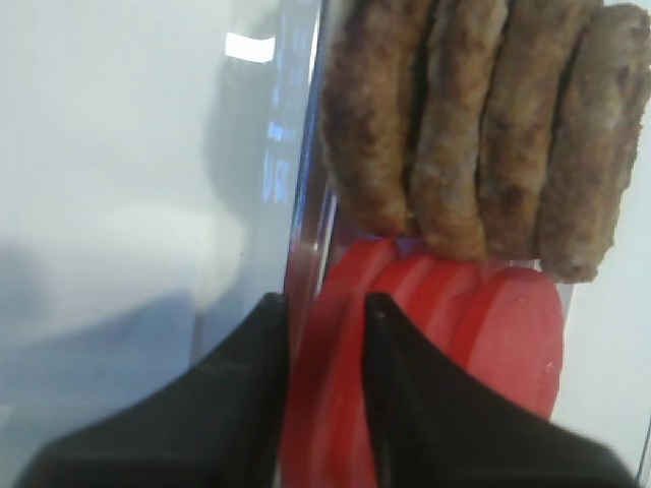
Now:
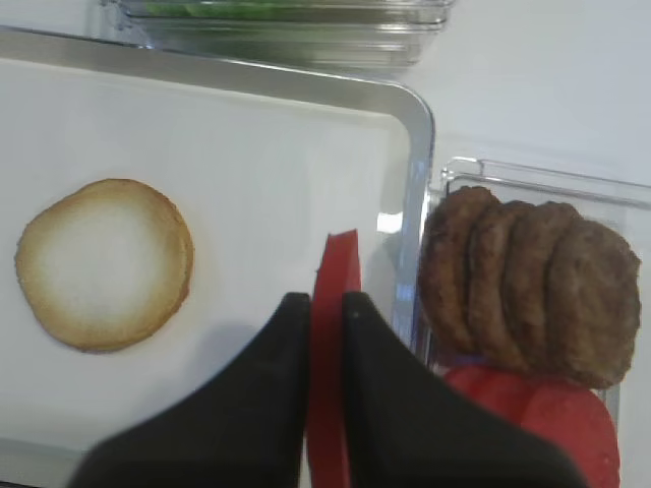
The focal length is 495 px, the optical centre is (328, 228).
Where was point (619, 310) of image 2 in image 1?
[617, 162]
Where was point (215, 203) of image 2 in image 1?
out of view
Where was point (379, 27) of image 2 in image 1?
out of view
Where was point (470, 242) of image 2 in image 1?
[435, 18]
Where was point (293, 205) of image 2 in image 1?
out of view
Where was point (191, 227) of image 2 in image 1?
out of view
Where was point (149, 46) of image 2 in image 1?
out of view
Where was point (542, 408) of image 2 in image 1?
[495, 312]
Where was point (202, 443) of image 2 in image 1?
on the gripper
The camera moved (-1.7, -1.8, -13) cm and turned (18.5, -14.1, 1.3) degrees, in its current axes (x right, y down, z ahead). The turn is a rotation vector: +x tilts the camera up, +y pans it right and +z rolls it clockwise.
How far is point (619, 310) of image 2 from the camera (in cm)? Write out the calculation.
In image 1: (617, 162)
Lens distortion: small
With the camera's turn undone = (617, 162) rotated by (-18.5, 14.1, -1.3) degrees = (816, 318)
Shift in x = 816 − 619 = 197 px
Pixels from centre = 816 − 328 = 488 px
Depth = (focal length × move right − pixels from centre × move ahead) ÷ shift = (495 × (-1.7) − 488 × (-13)) ÷ 197 = (-841.5 − (-6344)) ÷ 197 = 5502.5 ÷ 197 = 27.9 cm
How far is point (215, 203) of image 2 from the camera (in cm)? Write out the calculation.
In image 1: out of view, so can't triangulate
Depth by eye ≈ 30.7 cm
